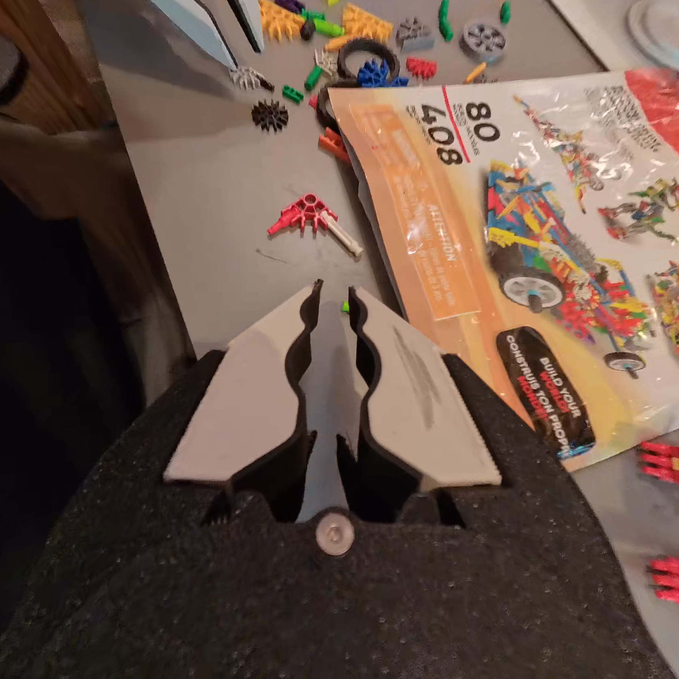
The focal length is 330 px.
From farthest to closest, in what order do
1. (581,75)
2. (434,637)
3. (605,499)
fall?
(581,75)
(605,499)
(434,637)

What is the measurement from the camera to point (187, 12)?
157 mm

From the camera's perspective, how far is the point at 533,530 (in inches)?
2.27

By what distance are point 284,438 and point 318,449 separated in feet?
0.326

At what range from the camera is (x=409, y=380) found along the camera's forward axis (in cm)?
8.7

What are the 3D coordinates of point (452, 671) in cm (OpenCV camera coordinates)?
(1.3, 3.9, 4.1)

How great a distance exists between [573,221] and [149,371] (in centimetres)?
32.5

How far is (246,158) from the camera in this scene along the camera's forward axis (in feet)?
0.642

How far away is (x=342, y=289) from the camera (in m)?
0.186

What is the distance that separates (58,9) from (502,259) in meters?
1.377

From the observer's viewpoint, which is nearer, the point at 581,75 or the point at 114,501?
the point at 114,501

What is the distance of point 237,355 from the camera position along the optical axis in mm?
94

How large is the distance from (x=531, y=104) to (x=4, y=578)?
404 millimetres

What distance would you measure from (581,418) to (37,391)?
0.271 m

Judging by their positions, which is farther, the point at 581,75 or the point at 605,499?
the point at 581,75

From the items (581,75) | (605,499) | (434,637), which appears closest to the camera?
(434,637)

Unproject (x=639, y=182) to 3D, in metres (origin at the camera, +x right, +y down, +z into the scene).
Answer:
(0.211, -0.111, 0.228)

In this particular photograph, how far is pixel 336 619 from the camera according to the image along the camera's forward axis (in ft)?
0.146

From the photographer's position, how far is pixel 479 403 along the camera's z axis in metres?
0.081

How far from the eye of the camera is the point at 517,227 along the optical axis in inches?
8.14

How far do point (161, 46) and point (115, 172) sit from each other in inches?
4.76

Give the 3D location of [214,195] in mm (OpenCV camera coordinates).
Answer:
(-74, -85, 187)

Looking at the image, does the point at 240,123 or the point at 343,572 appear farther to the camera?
the point at 240,123
